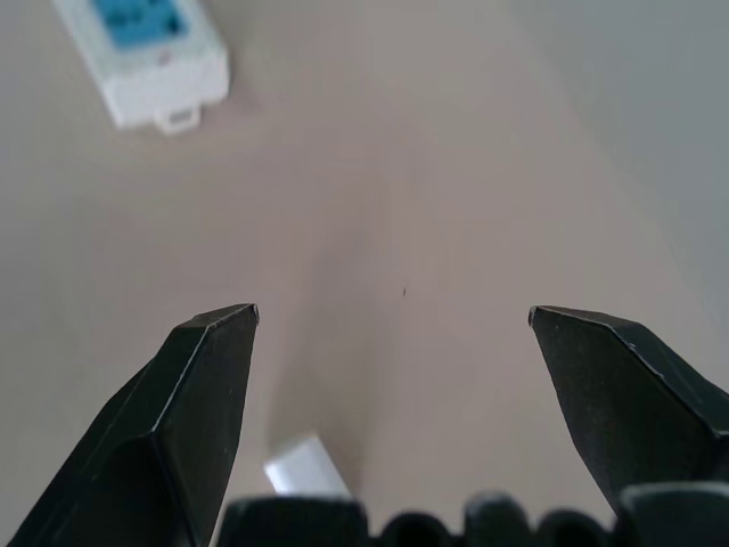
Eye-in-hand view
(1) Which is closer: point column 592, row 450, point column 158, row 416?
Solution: Point column 158, row 416.
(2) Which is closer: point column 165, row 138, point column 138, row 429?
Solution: Point column 138, row 429.
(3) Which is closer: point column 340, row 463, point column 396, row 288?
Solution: Point column 340, row 463.
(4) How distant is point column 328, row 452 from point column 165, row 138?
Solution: 17.2 cm.
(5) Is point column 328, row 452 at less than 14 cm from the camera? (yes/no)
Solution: No.
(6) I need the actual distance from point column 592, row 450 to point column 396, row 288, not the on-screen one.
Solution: 16.3 cm.
